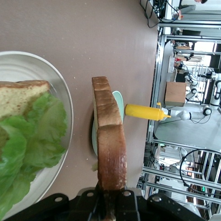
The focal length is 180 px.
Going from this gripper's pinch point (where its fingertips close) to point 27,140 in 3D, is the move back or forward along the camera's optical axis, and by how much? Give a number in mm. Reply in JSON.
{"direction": "forward", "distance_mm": 47}

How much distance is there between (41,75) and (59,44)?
0.075 metres

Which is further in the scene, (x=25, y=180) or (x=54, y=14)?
(x=54, y=14)

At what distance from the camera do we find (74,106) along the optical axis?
0.368 metres

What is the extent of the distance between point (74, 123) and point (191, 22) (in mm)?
1252

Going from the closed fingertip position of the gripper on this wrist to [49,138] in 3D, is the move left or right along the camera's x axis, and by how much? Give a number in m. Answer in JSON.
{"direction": "left", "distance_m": 0.080}

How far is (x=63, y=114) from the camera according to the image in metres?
0.256

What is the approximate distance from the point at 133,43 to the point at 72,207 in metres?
0.701

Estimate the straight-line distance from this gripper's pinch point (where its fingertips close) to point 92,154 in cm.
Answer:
32.9

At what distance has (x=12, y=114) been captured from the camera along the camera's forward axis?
0.622 feet

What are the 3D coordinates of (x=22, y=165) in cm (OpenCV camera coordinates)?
(-10.2, 6.4, 21.4)

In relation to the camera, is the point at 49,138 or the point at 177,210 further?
the point at 49,138

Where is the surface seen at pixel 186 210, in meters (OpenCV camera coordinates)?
(0.042, 0.056, 0.095)

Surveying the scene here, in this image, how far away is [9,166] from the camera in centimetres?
18.7

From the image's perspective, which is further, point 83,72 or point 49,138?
point 83,72

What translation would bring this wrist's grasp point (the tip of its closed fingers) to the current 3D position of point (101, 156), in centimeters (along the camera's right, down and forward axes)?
(-0.8, -3.3, -4.4)

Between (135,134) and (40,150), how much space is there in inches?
33.99

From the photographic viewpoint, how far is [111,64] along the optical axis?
522mm

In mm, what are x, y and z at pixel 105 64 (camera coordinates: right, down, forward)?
(-12, -124, 483)

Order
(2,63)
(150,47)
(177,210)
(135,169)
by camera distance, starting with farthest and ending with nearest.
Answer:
(135,169), (150,47), (2,63), (177,210)

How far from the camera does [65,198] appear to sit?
0.376 ft

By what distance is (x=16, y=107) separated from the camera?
0.194 m

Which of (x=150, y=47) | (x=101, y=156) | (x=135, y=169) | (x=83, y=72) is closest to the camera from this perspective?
(x=101, y=156)

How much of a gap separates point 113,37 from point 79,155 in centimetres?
33.4

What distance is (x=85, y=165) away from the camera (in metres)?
0.453

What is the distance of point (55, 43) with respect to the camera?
0.949 feet

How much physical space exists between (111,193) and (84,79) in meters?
0.301
